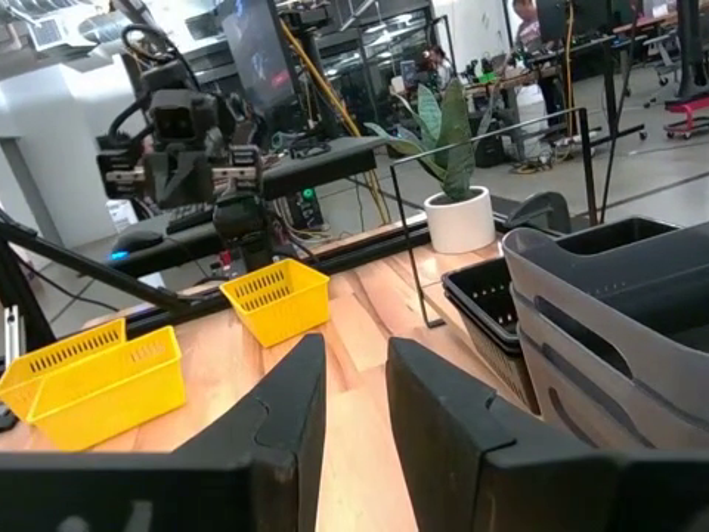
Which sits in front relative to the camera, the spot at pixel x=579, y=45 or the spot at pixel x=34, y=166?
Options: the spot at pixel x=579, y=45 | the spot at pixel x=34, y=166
the spot at pixel x=579, y=45
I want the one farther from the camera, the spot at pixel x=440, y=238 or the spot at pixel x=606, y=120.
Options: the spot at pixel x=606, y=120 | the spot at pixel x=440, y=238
the spot at pixel x=606, y=120
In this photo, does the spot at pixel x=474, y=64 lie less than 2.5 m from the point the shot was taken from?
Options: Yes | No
No
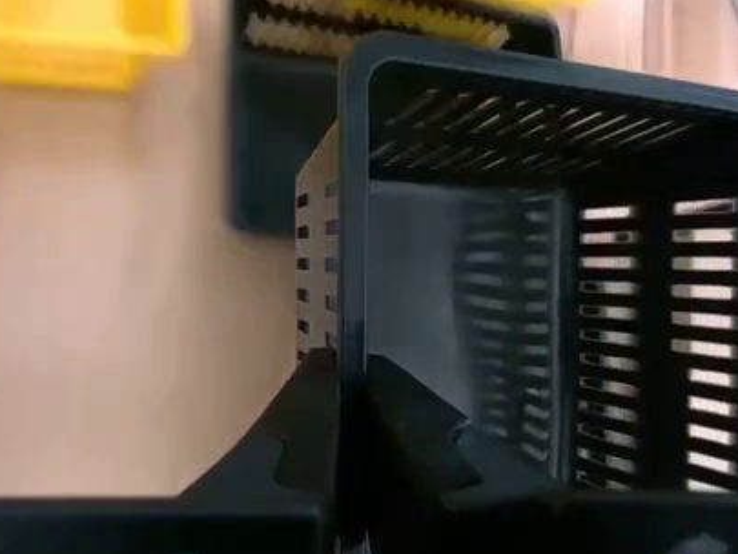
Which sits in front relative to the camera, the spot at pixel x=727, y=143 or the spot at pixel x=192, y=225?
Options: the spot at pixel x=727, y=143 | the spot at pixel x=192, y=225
the spot at pixel x=727, y=143
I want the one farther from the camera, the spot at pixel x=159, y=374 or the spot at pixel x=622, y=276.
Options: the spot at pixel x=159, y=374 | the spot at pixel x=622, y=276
the spot at pixel x=159, y=374
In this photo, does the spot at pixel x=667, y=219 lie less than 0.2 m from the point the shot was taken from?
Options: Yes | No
Yes
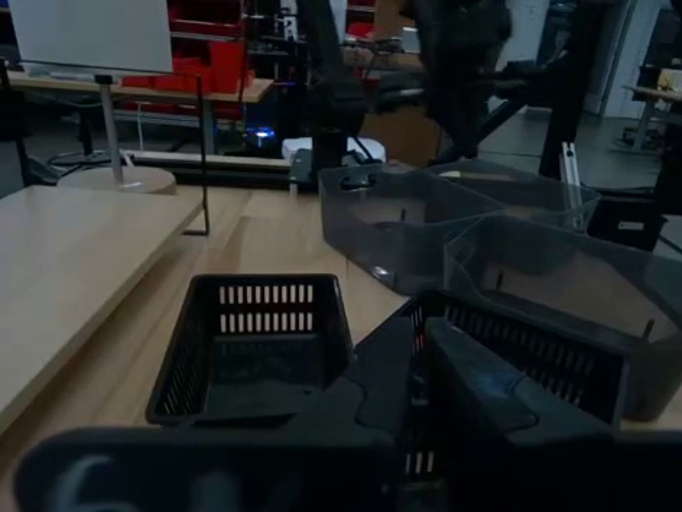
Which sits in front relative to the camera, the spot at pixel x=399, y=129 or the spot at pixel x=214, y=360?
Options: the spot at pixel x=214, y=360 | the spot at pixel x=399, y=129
the spot at pixel x=214, y=360
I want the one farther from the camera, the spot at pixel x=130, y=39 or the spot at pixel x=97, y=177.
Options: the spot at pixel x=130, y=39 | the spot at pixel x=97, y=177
the spot at pixel x=97, y=177
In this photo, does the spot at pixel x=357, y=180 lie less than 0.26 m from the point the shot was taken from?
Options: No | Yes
No
